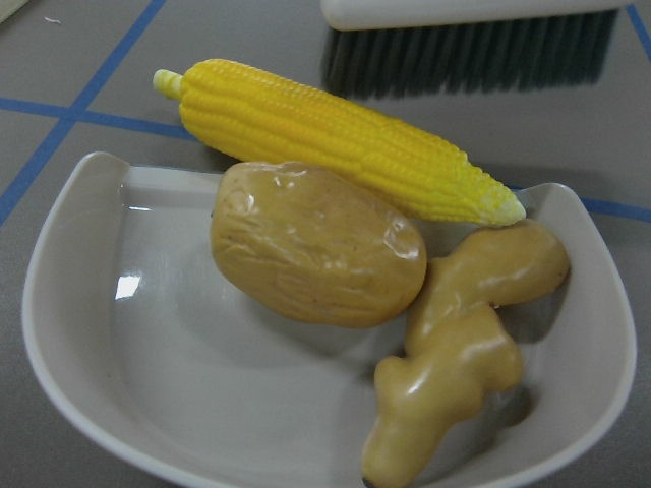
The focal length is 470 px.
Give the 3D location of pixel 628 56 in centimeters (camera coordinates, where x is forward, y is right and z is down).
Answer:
(37.3, 23.9, -15.1)

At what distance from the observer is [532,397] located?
20.0 cm

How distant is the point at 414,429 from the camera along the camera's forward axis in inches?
6.54

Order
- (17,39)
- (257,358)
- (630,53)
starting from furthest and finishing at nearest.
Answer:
1. (630,53)
2. (17,39)
3. (257,358)

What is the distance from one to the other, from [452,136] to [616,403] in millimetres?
184

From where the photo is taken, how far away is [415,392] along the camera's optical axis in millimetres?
169

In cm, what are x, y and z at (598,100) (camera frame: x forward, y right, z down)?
(33.4, 19.3, -10.4)

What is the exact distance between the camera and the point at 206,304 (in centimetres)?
21.4

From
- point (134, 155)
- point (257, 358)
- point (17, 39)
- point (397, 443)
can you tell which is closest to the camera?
point (397, 443)

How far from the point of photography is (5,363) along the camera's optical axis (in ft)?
0.629

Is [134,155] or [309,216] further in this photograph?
[134,155]

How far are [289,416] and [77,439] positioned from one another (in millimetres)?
80

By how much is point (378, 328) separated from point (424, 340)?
3.4 cm

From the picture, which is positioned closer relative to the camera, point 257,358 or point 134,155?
point 257,358

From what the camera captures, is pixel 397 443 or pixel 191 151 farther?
pixel 191 151

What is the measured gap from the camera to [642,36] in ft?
1.292

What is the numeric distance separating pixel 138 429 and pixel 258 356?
5.3 cm

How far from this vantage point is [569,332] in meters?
0.203

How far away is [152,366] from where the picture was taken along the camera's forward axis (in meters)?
0.195

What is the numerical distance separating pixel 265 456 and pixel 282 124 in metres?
0.143

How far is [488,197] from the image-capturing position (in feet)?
0.681

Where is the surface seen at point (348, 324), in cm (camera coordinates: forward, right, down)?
(18.4, 0.9, 3.0)
